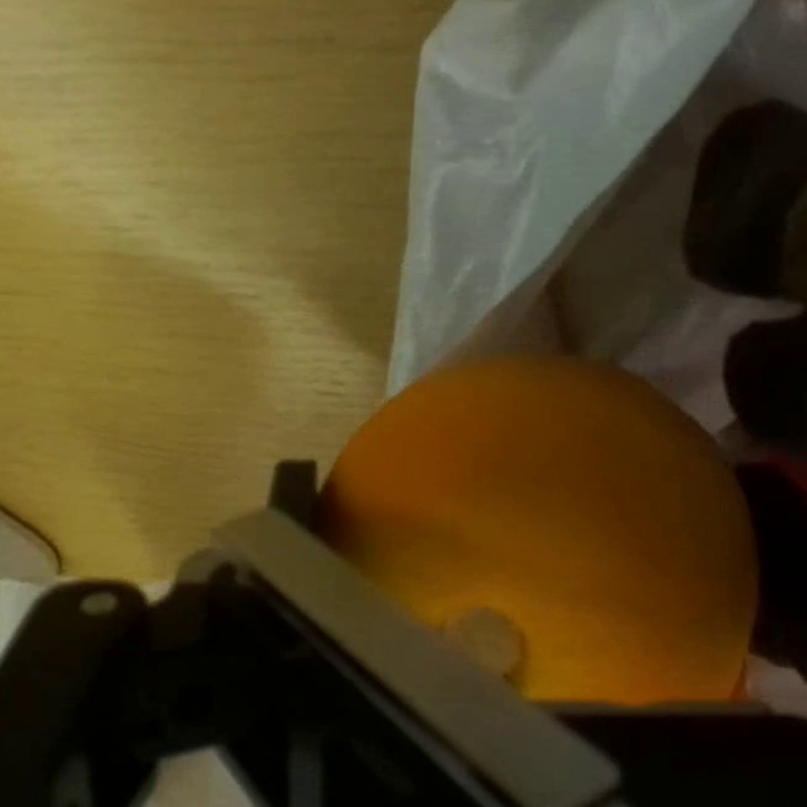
**Checking: how far is the orange toy at 532,498 from my camera right now? No need to be exact. Reply in plain English.**
Around 5 inches.

